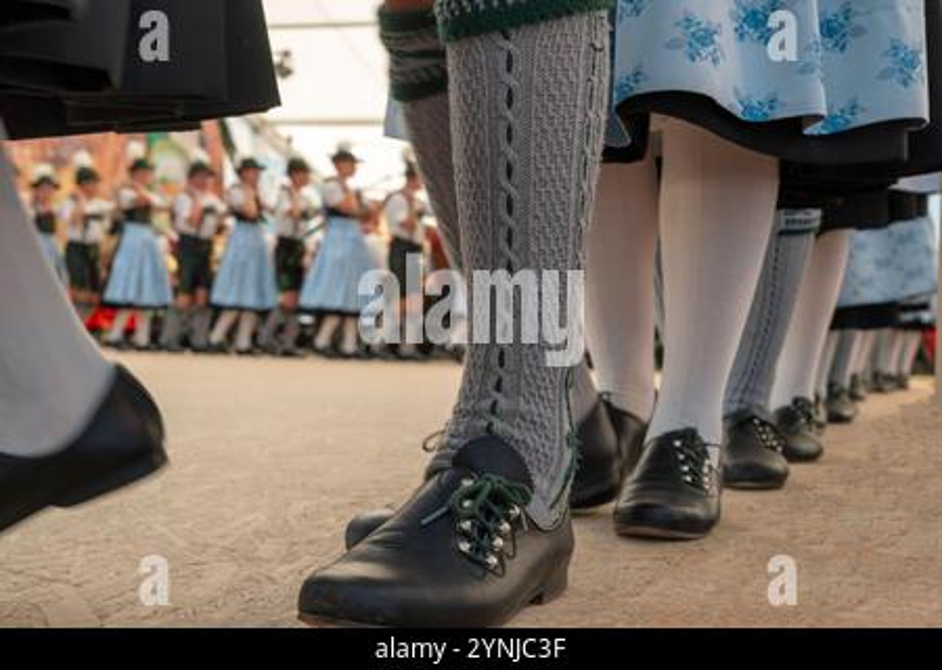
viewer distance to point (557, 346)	1.32 metres.
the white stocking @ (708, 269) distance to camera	1.71 metres.
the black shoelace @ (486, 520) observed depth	1.26 metres.
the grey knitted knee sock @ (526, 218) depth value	1.28 metres.
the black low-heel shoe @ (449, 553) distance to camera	1.23 metres.
